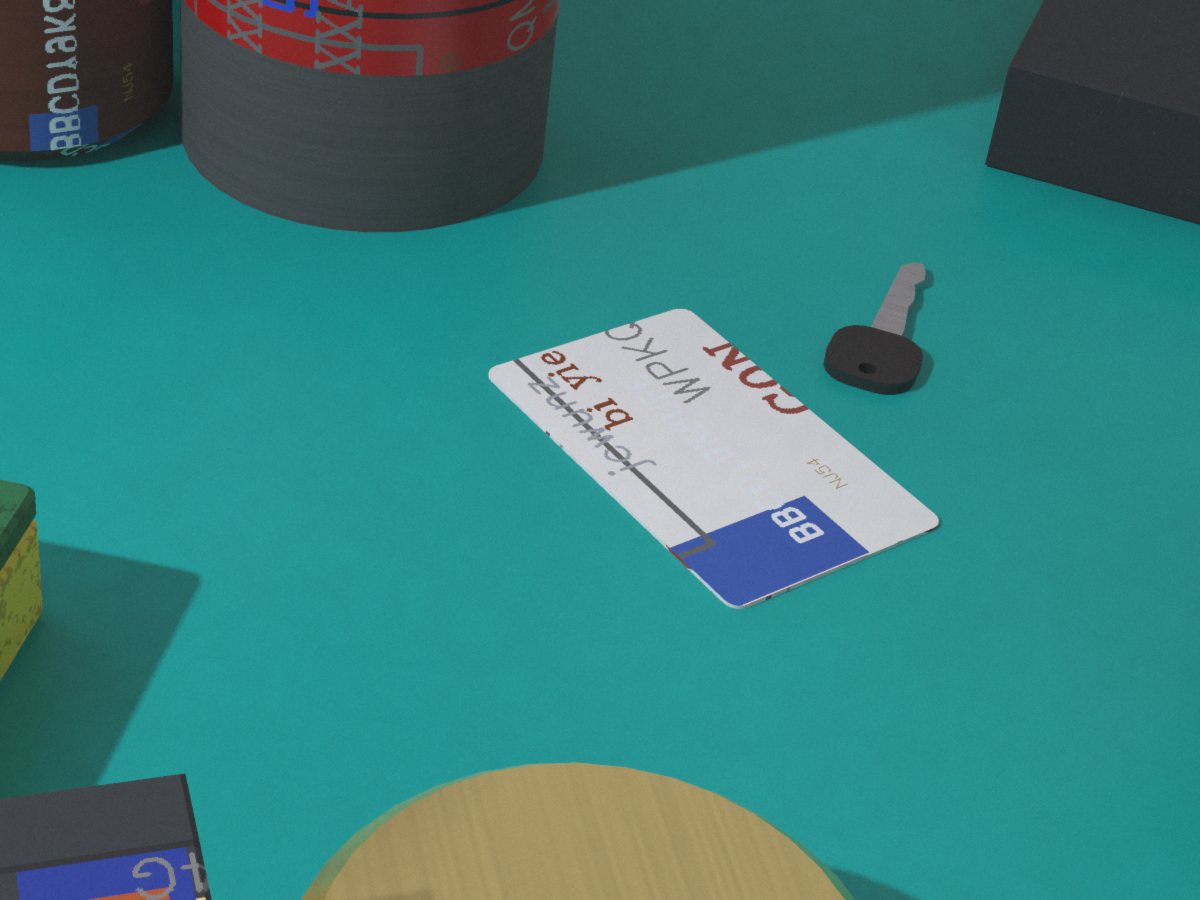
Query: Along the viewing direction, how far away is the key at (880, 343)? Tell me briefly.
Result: 477 millimetres.
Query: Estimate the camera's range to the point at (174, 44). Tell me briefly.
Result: The depth is 557 millimetres.
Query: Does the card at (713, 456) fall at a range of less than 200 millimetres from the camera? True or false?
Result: False
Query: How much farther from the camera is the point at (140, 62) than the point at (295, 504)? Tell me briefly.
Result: 86 millimetres.
